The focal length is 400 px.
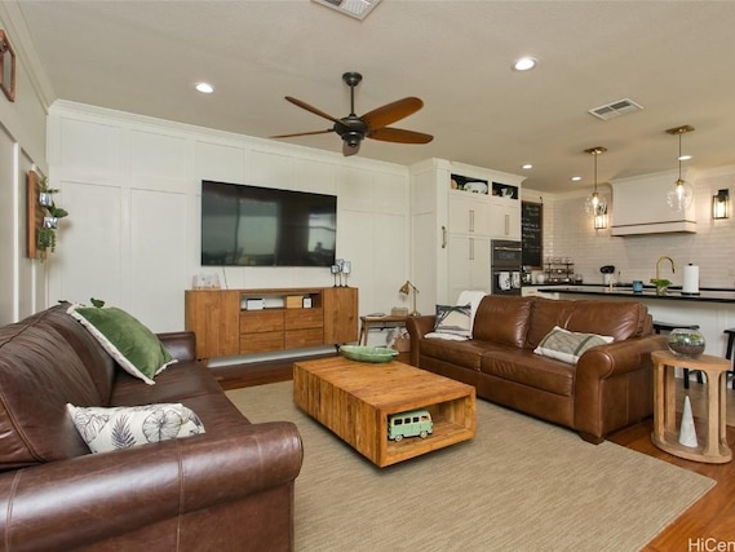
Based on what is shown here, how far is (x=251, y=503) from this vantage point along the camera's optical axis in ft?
3.97

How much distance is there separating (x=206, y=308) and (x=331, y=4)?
3028mm

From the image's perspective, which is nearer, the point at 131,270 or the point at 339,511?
the point at 339,511

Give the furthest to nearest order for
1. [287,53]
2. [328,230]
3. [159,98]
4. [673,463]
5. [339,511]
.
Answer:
[328,230], [159,98], [287,53], [673,463], [339,511]

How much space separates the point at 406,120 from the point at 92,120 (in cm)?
305

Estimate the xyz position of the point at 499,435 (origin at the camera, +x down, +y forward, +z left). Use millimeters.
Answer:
(1077, 2687, -897)

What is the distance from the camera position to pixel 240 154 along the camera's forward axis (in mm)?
4723

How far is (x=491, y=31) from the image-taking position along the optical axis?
2558 millimetres

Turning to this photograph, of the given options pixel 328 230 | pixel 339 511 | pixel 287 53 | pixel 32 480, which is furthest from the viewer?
pixel 328 230

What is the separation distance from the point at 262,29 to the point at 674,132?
14.2ft

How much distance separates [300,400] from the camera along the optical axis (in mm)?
3070

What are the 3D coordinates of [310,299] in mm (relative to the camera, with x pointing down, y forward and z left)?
(289, 4996, 696)

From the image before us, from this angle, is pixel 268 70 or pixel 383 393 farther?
pixel 268 70

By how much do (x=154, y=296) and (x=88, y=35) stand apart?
7.93ft

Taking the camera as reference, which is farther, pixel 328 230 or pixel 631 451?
pixel 328 230

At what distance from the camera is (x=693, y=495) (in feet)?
6.40

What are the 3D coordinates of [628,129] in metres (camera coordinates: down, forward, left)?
(-1.57, 4.22, -2.81)

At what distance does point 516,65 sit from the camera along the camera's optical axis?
2.95 m

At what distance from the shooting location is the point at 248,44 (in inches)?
109

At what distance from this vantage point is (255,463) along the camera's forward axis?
46.5 inches

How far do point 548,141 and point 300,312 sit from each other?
3553 millimetres

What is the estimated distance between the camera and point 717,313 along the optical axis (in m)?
3.67

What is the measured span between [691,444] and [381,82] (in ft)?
10.9
